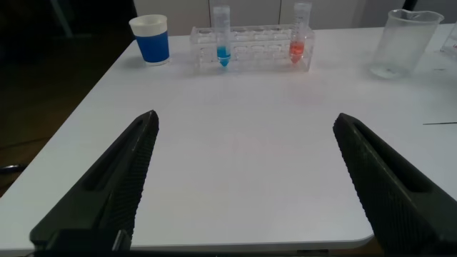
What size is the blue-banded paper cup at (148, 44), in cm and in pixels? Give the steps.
Real span ≈ 10.4 cm
Endpoints: (147, 15), (150, 64)
Apparent span = √((150 - 147)² + (64 - 15)²) = 49 px
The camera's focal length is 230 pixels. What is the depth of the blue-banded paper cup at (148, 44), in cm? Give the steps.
Depth = focal length × real span / apparent span = 230 × 10.4 / 49 = 48.8 cm
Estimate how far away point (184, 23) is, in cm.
125.1
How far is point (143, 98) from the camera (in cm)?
41.9
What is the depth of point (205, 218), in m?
0.24
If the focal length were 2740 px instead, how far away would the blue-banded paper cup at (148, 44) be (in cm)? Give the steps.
Depth = focal length × real span / apparent span = 2740 × 10.4 / 49 = 581.6 cm
